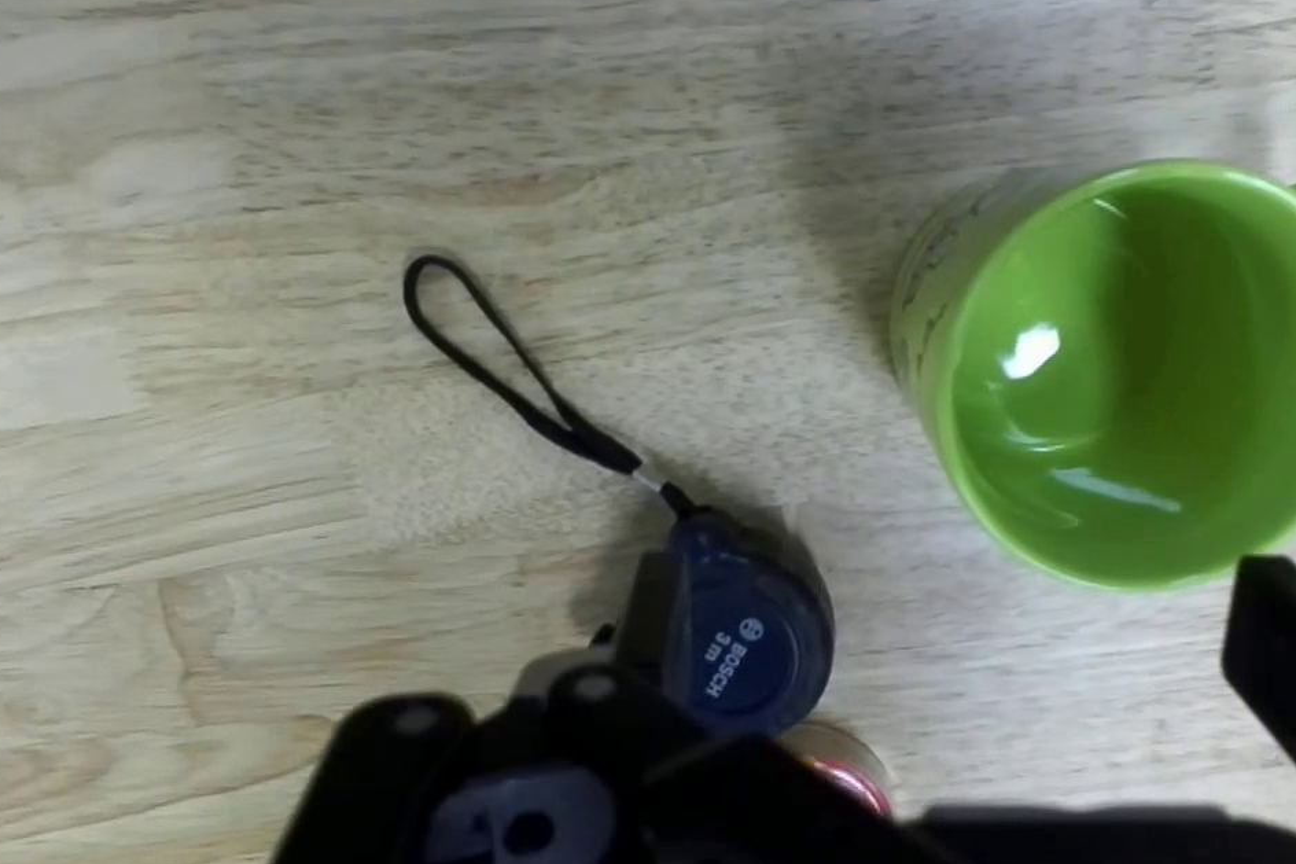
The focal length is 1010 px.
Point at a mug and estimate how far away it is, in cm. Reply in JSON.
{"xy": [1138, 342], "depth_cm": 27.9}
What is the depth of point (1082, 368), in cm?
28.5
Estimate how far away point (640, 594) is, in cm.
14.1
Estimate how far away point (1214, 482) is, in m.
0.229
